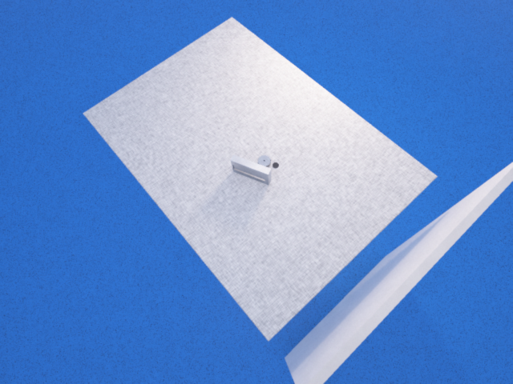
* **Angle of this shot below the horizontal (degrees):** 66°
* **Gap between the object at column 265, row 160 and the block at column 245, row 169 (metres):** 0.03 meters
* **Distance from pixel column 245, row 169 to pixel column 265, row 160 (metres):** 0.09 meters
